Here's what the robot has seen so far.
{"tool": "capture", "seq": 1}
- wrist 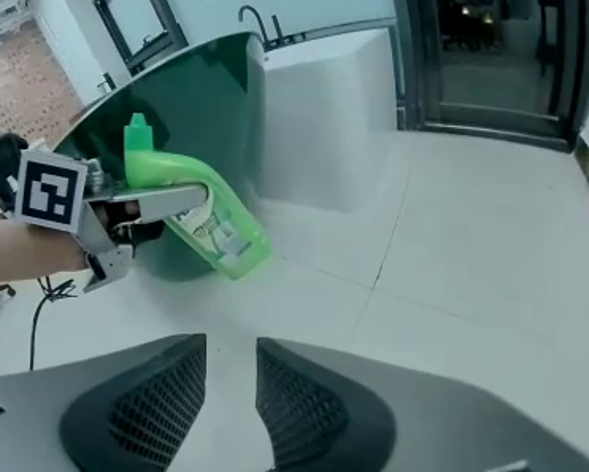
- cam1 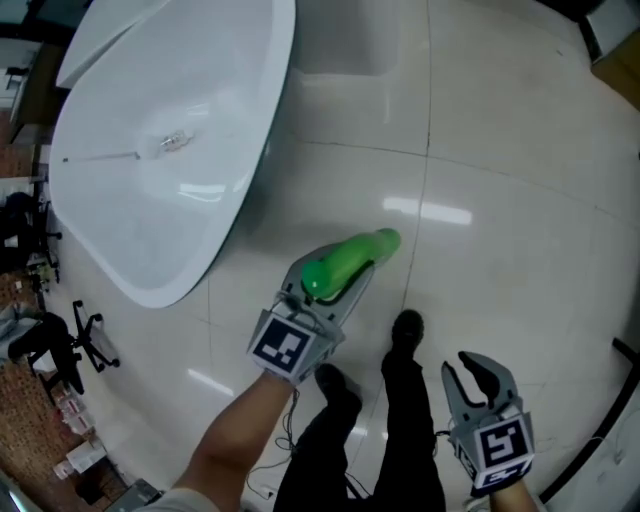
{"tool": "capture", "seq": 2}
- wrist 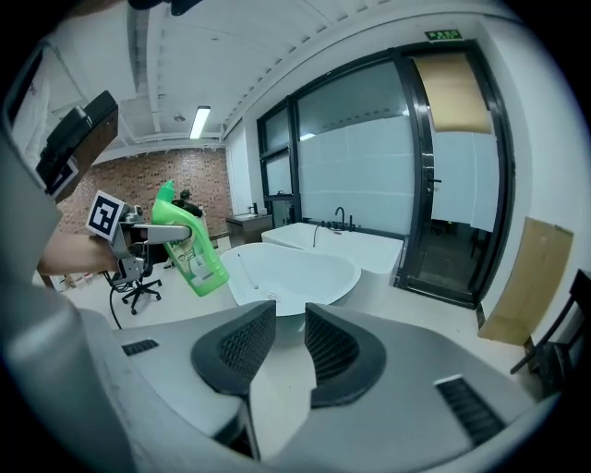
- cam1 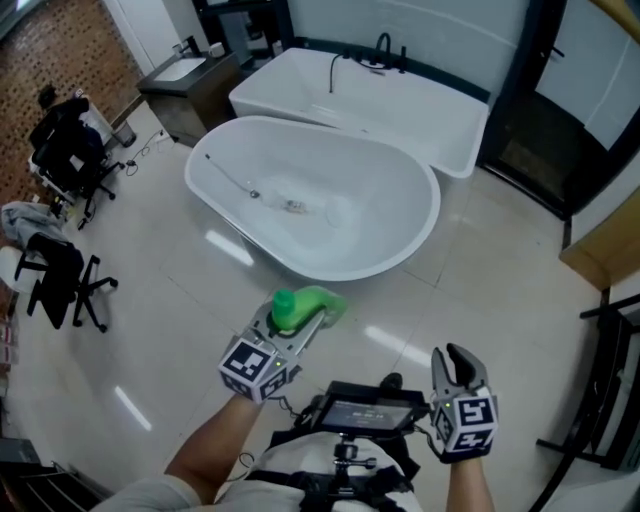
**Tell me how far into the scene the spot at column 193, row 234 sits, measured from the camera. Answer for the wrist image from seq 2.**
About 0.232 metres

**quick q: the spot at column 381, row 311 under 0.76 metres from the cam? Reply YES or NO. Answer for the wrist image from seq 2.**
NO

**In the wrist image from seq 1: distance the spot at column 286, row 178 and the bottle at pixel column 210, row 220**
About 0.703 metres

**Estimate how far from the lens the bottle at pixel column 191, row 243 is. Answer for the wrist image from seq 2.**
About 0.229 metres

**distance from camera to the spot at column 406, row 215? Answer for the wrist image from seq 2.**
About 1.122 metres

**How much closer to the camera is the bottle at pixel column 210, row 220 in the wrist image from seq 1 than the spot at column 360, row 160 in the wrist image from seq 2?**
1.042 metres

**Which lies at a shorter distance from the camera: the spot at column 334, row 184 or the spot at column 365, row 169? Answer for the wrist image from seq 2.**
The spot at column 365, row 169

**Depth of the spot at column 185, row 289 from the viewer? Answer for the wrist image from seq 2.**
About 1.418 metres

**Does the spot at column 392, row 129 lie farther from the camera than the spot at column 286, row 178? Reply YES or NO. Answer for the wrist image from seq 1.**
YES

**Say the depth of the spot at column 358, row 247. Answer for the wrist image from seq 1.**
About 0.819 metres

